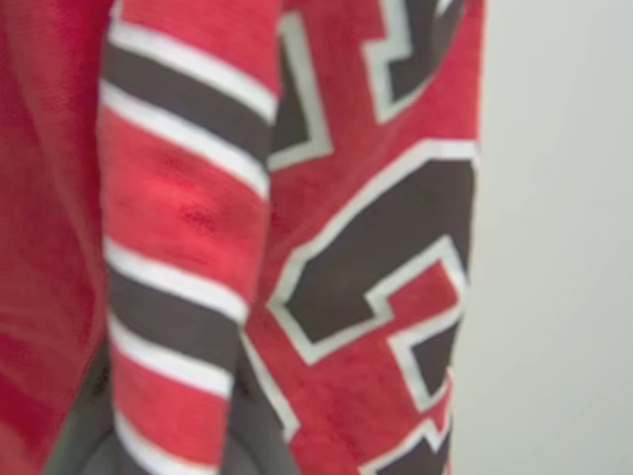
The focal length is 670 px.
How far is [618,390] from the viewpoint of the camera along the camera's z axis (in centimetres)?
67.2

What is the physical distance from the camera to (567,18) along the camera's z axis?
1.962ft

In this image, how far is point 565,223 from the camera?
647mm

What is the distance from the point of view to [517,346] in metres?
0.700

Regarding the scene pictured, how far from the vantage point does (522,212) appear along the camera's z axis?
2.165ft

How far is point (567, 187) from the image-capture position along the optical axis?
2.095ft

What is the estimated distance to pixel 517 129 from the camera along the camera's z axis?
0.640 meters
